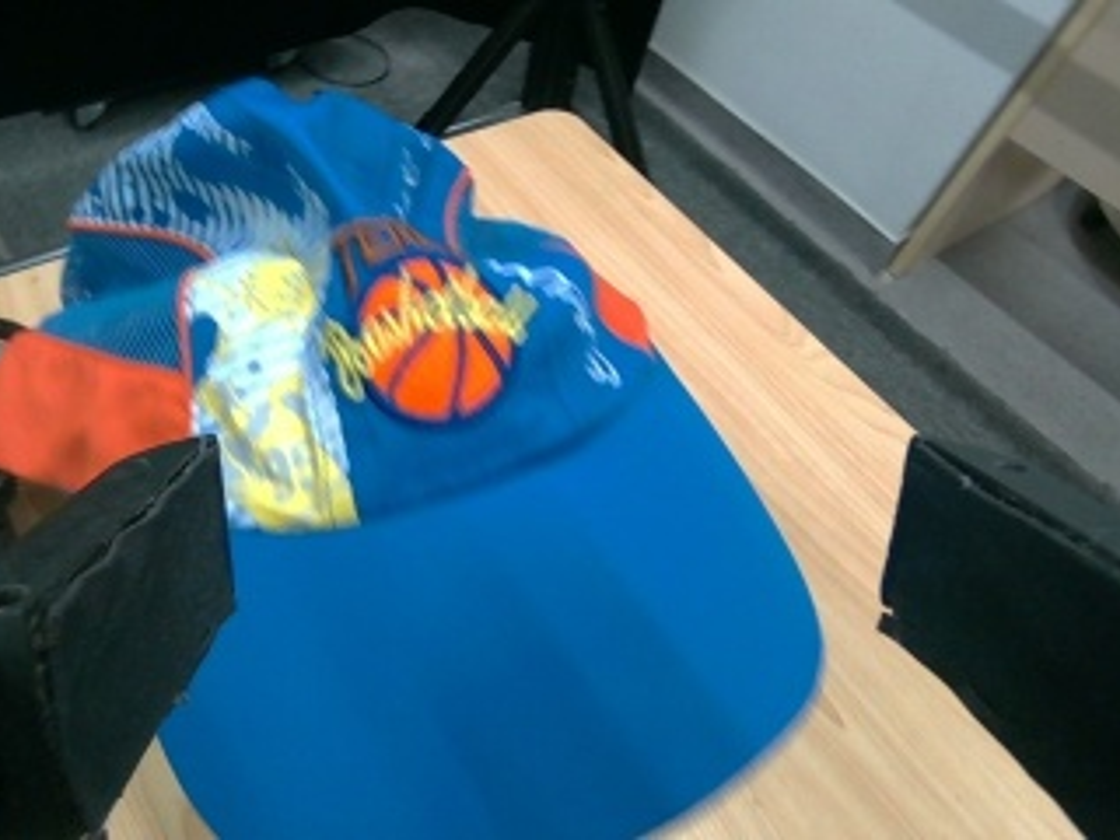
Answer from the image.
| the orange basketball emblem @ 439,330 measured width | 32mm |
